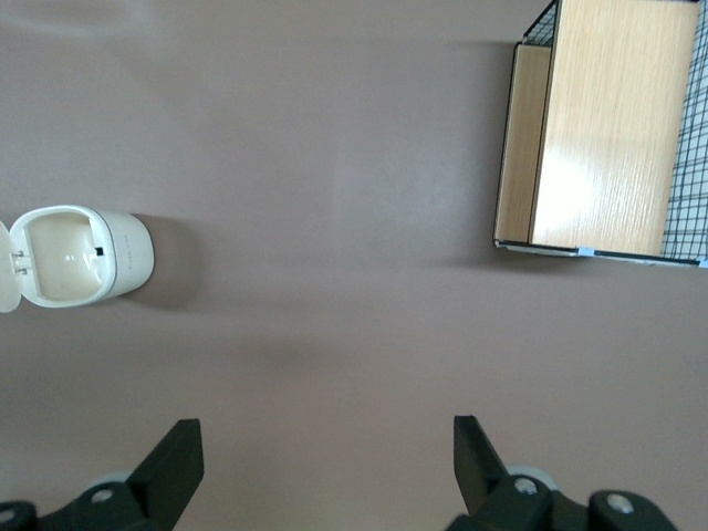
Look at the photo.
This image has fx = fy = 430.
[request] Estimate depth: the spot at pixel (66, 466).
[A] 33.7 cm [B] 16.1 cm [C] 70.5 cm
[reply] [C] 70.5 cm
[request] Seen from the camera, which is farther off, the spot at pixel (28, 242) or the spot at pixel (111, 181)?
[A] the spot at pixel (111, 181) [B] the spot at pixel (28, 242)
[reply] [A] the spot at pixel (111, 181)
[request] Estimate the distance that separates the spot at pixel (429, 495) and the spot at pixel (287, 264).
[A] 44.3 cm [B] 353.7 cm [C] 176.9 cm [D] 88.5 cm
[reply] [A] 44.3 cm
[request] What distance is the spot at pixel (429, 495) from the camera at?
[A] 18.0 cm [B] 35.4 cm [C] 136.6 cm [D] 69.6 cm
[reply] [D] 69.6 cm
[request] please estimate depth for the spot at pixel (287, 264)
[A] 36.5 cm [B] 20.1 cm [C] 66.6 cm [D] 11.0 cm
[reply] [C] 66.6 cm
